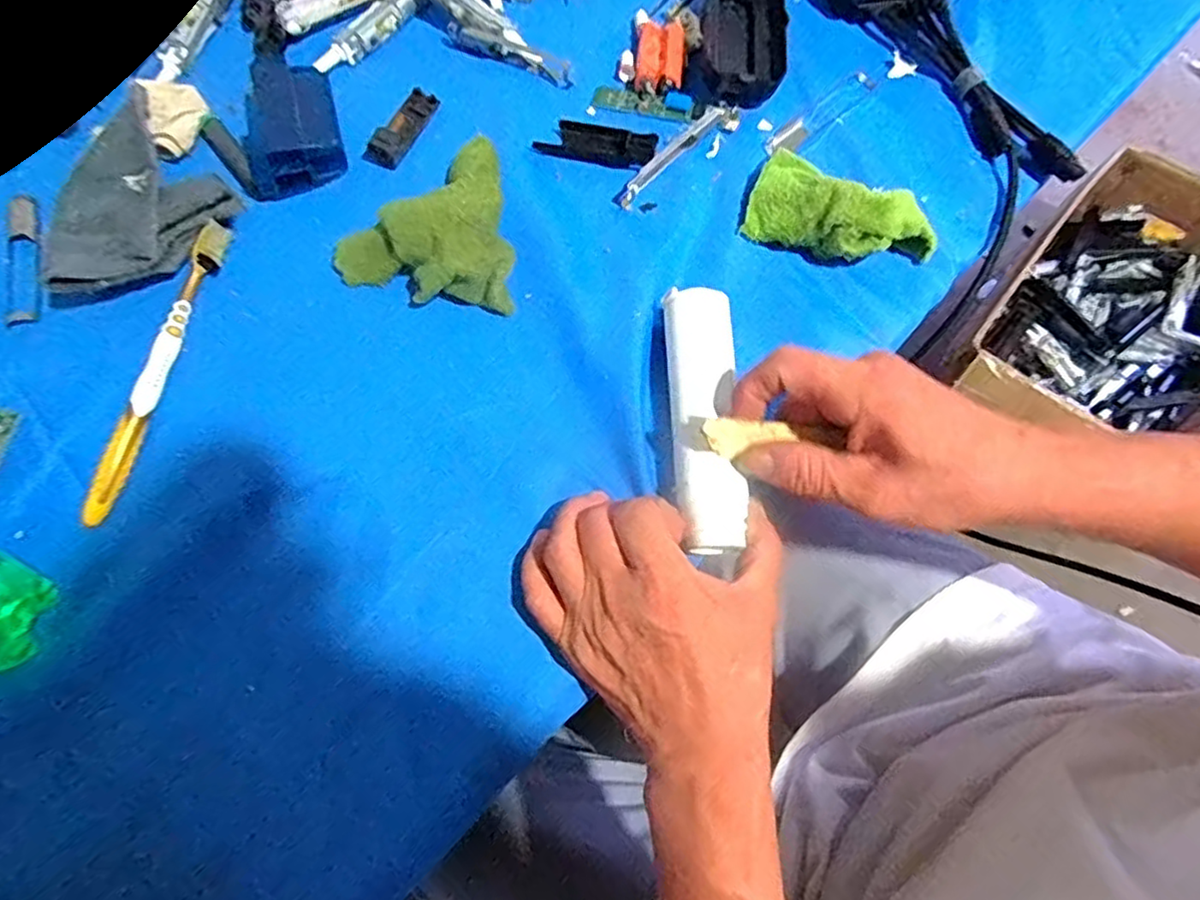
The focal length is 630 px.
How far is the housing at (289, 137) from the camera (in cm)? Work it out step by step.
Edges: (278, 56), (278, 200)
Actual span ≈ 8.9 cm
Apparent span = 200 - 56 = 144 px
Depth = focal length * actual span / apparent span = 630 * 8.9 / 144 = 38.9 cm
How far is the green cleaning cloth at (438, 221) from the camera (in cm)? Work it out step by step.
Edges: (331, 258), (516, 257)
Actual span ≈ 10.6 cm
Apparent span = sqrt((516 - 331)^2 + (258 - 257)^2) = 185 px
Depth = focal length * actual span / apparent span = 630 * 10.6 / 185 = 36.1 cm
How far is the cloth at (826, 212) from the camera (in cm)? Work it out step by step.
Edges: (750, 188), (935, 249)
Actual span ≈ 11.2 cm
Apparent span = sqrt((935 - 750)^2 + (249 - 188)^2) = 195 px
Depth = focal length * actual span / apparent span = 630 * 11.2 / 195 = 36.2 cm
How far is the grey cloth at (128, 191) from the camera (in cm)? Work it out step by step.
Edges: (67, 298), (202, 174)
Actual span ≈ 10.9 cm
Apparent span = sqrt((202 - 67)^2 + (298 - 174)^2) = 183 px
Depth = focal length * actual span / apparent span = 630 * 10.9 / 183 = 37.5 cm
